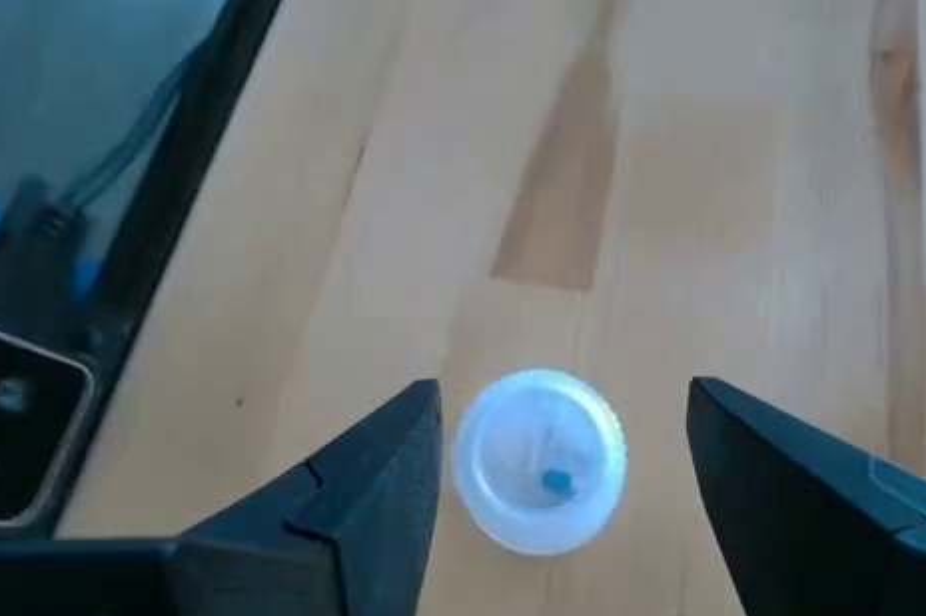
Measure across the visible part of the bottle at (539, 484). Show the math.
Physical size ≈ 4.8 cm
Endpoints: (539, 369), (539, 555)
Size in pixels = 555 - 369 = 186 px
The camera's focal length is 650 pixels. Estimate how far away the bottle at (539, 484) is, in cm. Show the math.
Depth = focal length · physical size / size in pixels = 650 · 4.8 / 186 = 16.8 cm
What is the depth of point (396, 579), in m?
0.08
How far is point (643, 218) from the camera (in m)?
0.20
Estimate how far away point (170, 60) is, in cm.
23.5
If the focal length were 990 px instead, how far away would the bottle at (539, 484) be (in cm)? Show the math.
Depth = focal length · physical size / size in pixels = 990 · 4.8 / 186 = 25.5 cm
